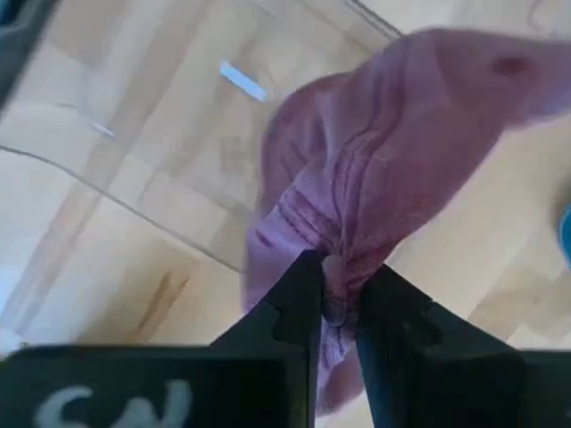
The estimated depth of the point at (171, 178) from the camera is 322 millimeters.
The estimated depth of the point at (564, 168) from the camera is 328 millimeters.
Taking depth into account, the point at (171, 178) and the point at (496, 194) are 278 millimeters apart.
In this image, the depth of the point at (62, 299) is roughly 342 millimeters.
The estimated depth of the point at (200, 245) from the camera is 334 millimeters.
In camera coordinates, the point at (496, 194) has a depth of 331 millimeters.
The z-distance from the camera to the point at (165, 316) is 347 millimeters.
